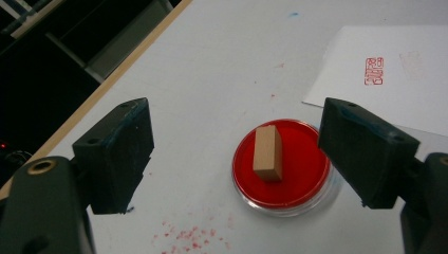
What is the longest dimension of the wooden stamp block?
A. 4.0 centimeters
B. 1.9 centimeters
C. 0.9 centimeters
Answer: A
